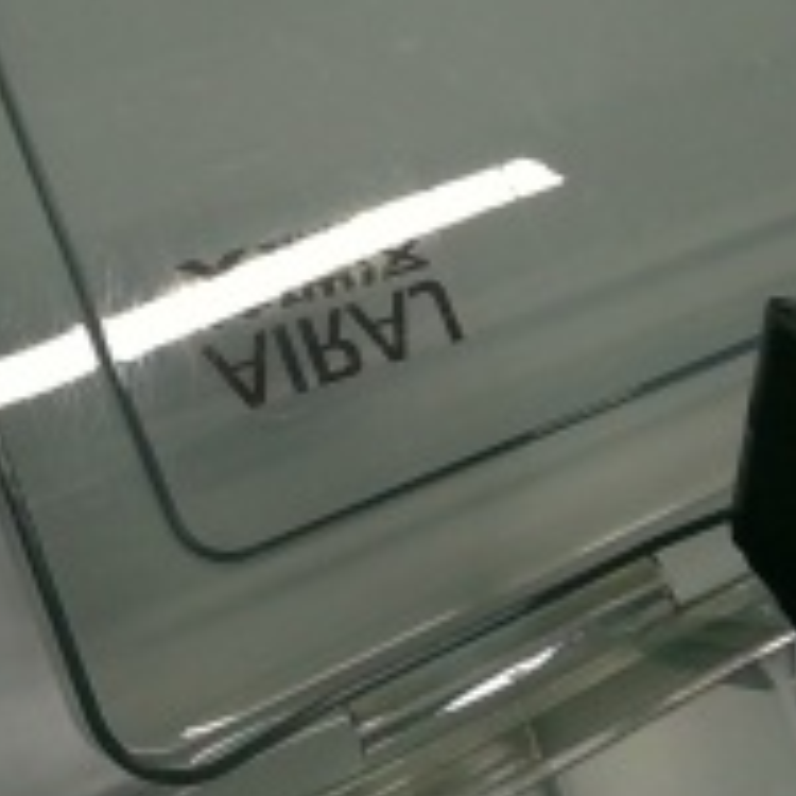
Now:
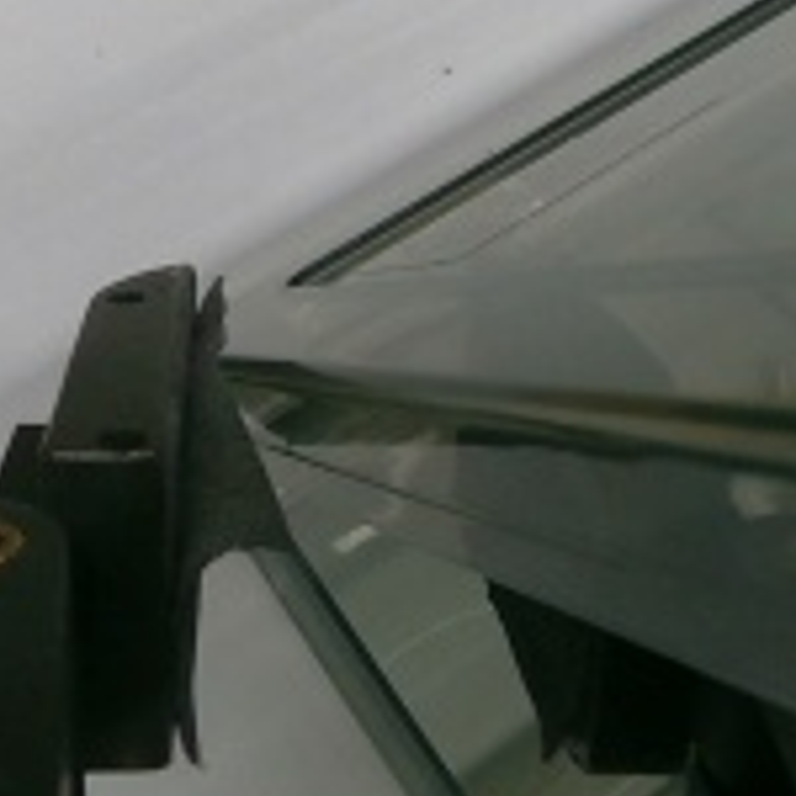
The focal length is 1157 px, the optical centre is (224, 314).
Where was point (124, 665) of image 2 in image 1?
on the gripper
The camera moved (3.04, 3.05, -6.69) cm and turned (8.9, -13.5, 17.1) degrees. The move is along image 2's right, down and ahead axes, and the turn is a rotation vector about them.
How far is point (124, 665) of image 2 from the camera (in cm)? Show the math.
Same point in image 1: it moves with the camera, so can't triangulate
Depth ≈ 7.7 cm
